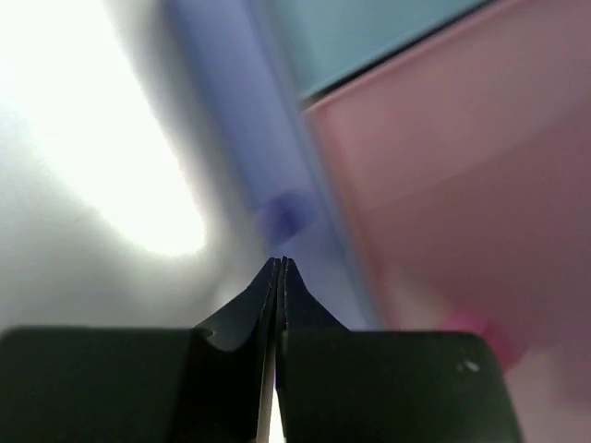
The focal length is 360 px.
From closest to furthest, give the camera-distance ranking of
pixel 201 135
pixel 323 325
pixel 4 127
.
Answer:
pixel 323 325 < pixel 4 127 < pixel 201 135

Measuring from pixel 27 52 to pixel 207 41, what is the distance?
7.1cm

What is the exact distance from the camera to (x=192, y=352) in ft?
0.12

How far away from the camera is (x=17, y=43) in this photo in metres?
0.14

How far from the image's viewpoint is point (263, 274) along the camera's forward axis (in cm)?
12.2

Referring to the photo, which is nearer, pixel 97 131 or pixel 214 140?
pixel 97 131

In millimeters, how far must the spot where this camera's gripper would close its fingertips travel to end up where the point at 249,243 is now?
43

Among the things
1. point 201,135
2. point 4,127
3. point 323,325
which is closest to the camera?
point 323,325

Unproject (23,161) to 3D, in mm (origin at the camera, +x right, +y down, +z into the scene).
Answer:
(-109, -26, 143)

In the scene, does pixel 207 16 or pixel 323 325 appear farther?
pixel 207 16

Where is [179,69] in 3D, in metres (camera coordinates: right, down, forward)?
(-0.055, -0.074, 0.169)

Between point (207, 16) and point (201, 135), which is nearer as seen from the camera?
point (207, 16)

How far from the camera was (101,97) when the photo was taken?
154mm

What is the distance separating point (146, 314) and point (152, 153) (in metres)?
0.07

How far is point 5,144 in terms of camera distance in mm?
140

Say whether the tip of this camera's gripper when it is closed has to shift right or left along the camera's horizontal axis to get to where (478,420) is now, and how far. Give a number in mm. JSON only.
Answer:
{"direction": "right", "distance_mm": 21}

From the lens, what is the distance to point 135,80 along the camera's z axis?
0.16 m

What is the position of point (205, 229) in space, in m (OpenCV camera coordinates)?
(-0.044, 0.001, 0.178)

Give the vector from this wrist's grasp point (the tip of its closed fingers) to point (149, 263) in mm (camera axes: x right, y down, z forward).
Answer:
(-61, 0, 17)

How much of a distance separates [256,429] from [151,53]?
0.16 m

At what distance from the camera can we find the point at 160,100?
0.17 metres

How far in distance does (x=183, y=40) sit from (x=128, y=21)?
0.078ft

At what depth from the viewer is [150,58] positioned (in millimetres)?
163

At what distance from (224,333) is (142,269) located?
107 millimetres

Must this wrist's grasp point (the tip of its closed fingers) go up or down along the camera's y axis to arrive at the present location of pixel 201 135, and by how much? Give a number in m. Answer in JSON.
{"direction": "up", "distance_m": 0.061}

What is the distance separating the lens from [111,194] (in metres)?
0.16
